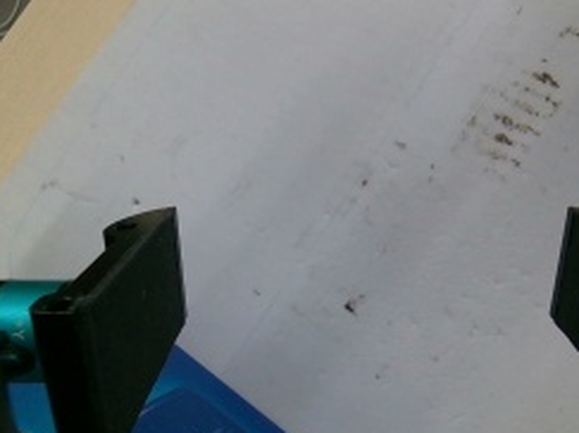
How far from the camera would you say the spot at (294, 22) is in inches? -> 13.5
Camera distance of the spot at (344, 177) in inches? -> 12.5
As seen in the photo, which lies farther from the camera: the spot at (513, 377) or the spot at (191, 305)? -> spot at (191, 305)
Can you tell me which is farther away, the spot at (513, 284) or the spot at (117, 89)? -> spot at (117, 89)
I'd like the distance from the camera to the spot at (463, 48). Measure in inches. -> 12.4
Find the distance between the spot at (513, 284) and the spot at (191, 305). Measure in inches. -> 7.6
